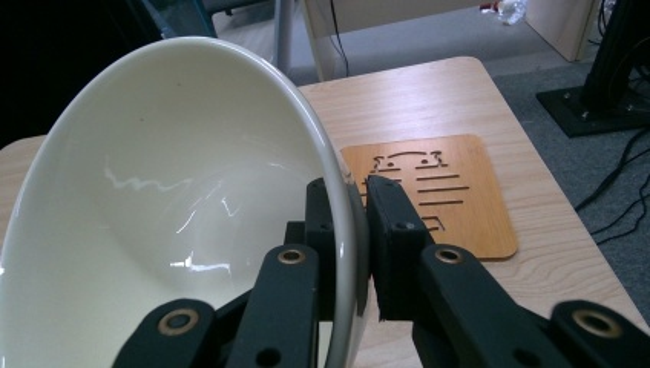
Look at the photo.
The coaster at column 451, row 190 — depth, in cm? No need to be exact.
28 centimetres
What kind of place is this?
It looks like an indoor workspace with a light wood tabletop and a grey carpeted floor.
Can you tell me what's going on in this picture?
A black gripper is holding the rim of a cream-coloured bowl above a light wood table, with a cut-out wooden trivet lying behind it.
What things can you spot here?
Bowl, wooden trivet, gripper, table, cables, black stand
